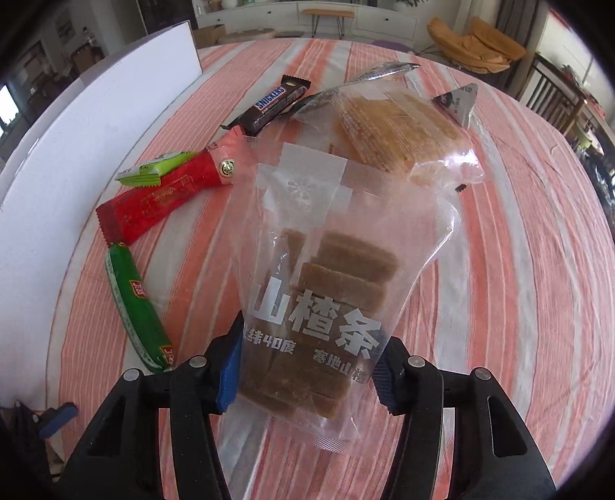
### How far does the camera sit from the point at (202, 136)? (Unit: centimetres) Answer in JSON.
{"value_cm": 19.1}

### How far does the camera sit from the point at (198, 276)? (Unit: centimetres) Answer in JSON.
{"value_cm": 13.7}

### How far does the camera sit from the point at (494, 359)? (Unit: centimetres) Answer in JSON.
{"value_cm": 10.9}

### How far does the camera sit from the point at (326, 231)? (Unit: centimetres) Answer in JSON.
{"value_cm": 10.0}

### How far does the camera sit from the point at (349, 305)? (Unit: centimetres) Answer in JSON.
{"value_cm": 8.7}

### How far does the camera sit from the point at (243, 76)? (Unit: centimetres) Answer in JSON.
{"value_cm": 24.3}

